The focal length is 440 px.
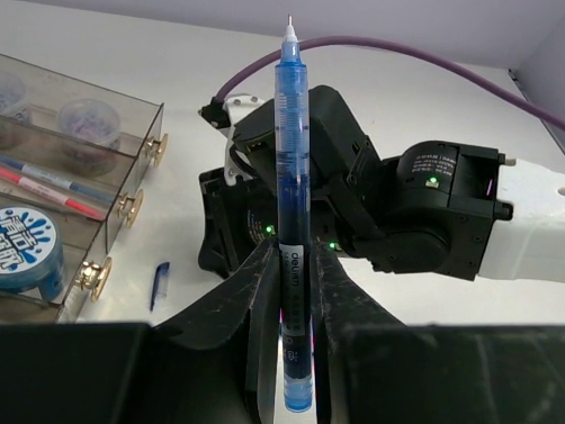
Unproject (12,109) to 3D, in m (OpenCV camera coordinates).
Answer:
(-0.265, -0.101, 0.447)

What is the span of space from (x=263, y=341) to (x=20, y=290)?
1.067ft

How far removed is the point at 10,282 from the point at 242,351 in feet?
1.088

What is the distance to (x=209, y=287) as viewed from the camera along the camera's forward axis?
45.1 centimetres

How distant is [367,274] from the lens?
1.678 ft

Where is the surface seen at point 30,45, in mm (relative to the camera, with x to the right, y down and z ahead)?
(-311, -207, 560)

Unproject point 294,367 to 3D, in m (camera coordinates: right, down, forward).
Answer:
(0.004, 0.050, 0.142)

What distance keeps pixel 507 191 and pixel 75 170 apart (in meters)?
0.411

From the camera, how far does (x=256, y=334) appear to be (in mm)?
85

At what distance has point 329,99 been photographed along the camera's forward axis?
0.866ft

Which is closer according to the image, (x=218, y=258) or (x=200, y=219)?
(x=218, y=258)

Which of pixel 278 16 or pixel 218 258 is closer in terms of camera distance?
pixel 218 258

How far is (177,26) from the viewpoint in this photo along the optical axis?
66.4cm

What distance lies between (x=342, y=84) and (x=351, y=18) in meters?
0.132

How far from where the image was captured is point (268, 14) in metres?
0.698

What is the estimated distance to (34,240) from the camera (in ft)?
1.161

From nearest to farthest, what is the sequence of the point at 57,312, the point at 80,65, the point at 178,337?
the point at 178,337 < the point at 57,312 < the point at 80,65

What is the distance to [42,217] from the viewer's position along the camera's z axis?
366 millimetres

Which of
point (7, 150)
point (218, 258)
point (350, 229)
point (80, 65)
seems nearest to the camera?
point (350, 229)

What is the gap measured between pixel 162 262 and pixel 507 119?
2.240 ft

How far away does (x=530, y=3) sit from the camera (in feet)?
2.582

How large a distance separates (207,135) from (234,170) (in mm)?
223

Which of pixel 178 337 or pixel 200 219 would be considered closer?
pixel 178 337
